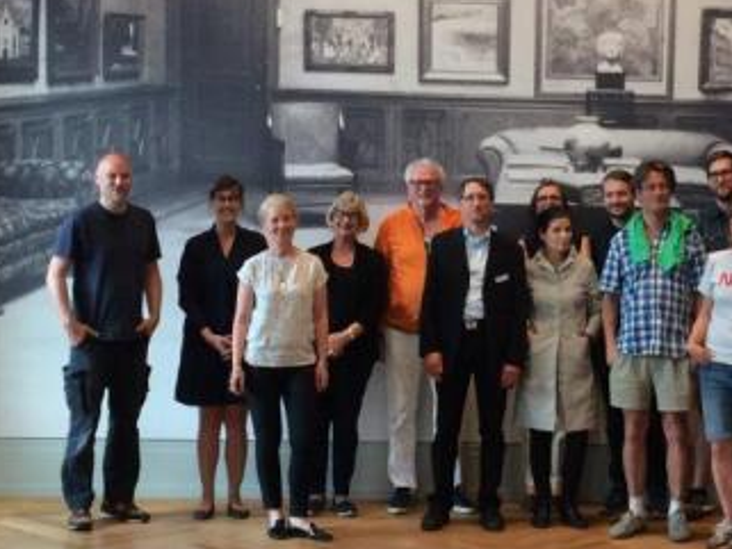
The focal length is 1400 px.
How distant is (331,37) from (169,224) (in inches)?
49.8

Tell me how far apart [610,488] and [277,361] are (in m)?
1.83

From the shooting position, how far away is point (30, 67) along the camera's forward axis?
7.24 meters

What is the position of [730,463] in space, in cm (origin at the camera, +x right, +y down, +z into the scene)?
(153, 79, 584)

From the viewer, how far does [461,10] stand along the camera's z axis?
717cm

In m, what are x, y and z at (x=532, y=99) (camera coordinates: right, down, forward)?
(0.87, -0.92, 7.25)

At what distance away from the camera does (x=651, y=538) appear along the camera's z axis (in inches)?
241

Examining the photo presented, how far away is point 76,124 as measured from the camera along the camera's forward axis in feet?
23.7

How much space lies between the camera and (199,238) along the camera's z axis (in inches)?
257

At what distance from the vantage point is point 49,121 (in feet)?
23.7

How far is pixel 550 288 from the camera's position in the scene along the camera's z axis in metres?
6.31

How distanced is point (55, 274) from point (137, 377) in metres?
0.59

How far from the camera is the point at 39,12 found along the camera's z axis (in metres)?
7.22

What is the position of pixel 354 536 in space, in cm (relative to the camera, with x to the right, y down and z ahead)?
(-4, 114, 622)

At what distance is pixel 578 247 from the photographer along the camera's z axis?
6.46 meters

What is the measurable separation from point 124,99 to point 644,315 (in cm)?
297

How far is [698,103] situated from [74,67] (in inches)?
127

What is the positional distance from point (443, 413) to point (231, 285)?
112 centimetres
